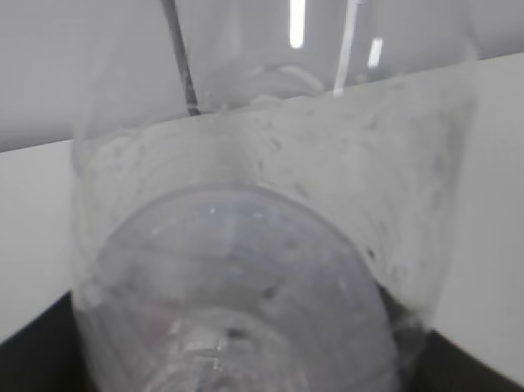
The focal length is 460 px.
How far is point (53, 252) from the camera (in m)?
0.301
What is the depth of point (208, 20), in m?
0.320
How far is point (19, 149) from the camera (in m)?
0.371
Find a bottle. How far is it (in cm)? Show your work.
Pixel: (273, 129)
Opposite edges: (75, 166), (459, 166)
Apparent span = 459 − 75 = 384 px
True span ≈ 26.7 cm
Depth = focal length × true span / apparent span = 460 × 26.7 / 384 = 32.0 cm
